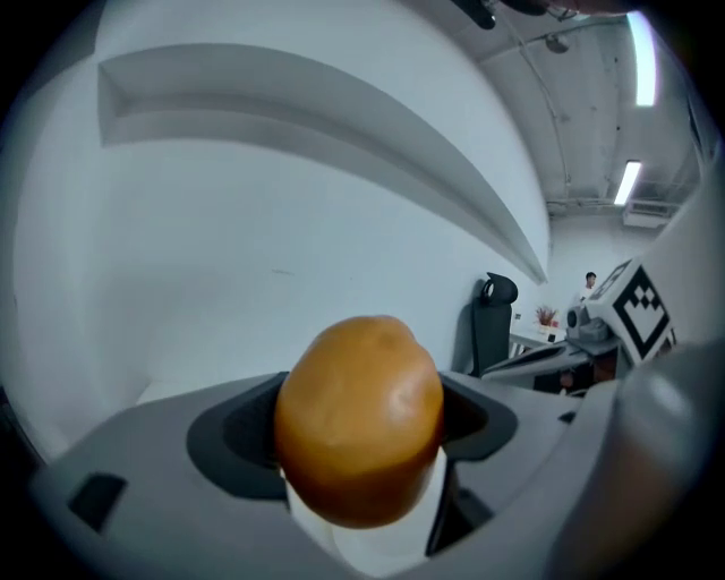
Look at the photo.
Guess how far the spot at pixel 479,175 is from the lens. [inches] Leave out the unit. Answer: 19.7
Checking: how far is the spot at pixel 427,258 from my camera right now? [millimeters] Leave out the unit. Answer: 610
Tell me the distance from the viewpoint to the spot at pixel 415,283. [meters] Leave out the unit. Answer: 0.588
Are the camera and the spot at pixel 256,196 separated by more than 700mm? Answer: no
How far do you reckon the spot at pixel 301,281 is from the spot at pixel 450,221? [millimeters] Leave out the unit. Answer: 652
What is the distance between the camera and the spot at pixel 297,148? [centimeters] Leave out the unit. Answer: 33.4
